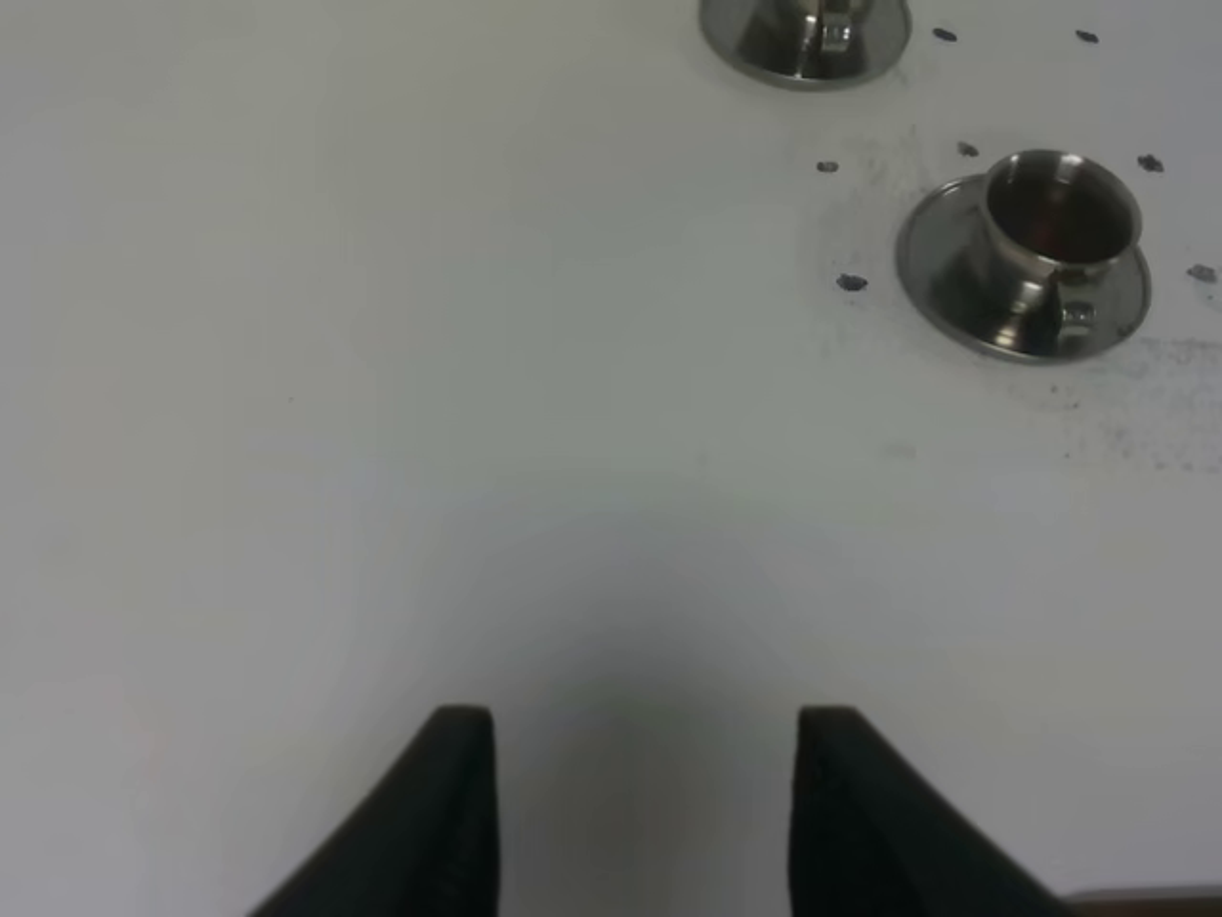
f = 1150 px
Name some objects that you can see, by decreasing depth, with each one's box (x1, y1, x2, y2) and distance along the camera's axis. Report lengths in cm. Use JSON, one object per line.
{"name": "metal saucer", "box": [701, 0, 913, 92], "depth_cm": 50.6}
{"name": "metal saucer", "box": [897, 176, 1151, 365], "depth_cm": 45.1}
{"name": "metal cup", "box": [968, 151, 1142, 353], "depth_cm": 43.9}

